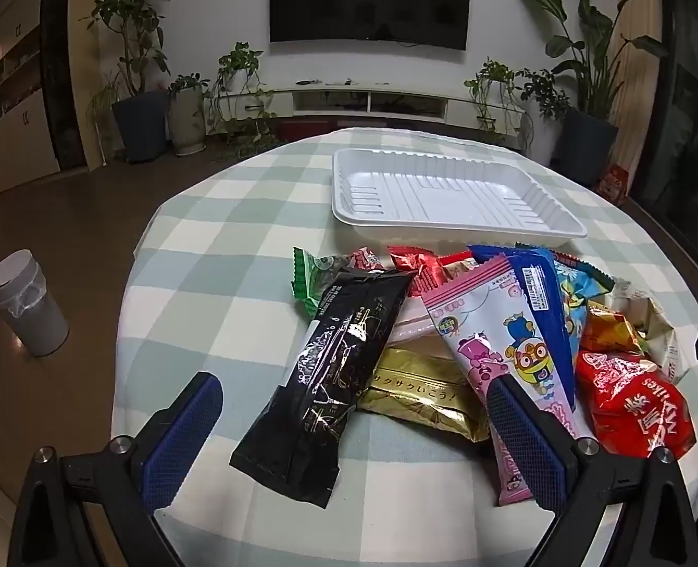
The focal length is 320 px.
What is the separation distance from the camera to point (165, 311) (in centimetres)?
22.7

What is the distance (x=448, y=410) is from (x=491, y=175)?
410mm

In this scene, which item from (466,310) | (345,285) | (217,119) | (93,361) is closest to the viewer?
(466,310)

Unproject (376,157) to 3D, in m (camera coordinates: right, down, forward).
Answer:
(0.039, -0.178, 0.430)

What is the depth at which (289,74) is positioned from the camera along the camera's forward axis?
1.894 metres

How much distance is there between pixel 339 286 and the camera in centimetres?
19.9

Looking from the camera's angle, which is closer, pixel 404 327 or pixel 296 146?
pixel 404 327

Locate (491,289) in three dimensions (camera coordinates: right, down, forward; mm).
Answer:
(74, 3, 155)

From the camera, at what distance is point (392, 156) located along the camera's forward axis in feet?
1.406

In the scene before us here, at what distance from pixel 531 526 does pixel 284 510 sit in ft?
0.431

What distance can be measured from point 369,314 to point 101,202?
2353 millimetres

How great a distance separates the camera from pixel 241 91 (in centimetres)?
191.8

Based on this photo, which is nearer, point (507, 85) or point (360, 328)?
point (360, 328)

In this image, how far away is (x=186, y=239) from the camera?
29.5 cm

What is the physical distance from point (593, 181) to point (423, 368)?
8.491ft

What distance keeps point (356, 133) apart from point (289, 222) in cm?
37.0

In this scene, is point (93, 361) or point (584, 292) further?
point (93, 361)

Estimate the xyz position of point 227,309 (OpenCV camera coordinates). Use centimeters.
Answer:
(-9.3, 1.9, 23.3)

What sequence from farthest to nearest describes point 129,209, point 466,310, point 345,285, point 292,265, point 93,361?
point 129,209, point 93,361, point 292,265, point 345,285, point 466,310

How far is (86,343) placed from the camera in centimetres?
86.7

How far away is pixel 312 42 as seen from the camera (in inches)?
68.62

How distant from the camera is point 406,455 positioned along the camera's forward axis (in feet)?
0.507

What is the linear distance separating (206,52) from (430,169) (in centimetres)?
234.9
